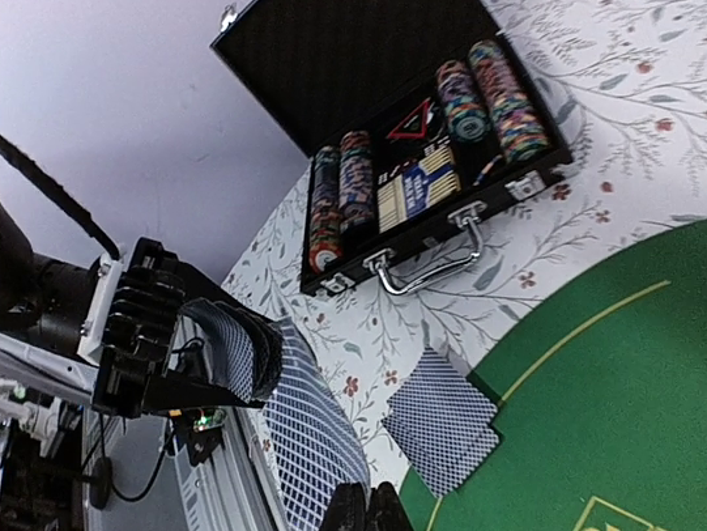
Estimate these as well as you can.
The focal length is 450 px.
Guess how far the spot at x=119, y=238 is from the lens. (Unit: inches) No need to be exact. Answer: 26
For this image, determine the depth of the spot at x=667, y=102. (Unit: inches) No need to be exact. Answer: 11
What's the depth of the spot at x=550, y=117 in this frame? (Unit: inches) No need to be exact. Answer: 13
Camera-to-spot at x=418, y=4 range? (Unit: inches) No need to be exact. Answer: 17
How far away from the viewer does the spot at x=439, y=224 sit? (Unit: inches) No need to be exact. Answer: 15
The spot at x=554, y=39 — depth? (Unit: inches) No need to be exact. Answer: 16
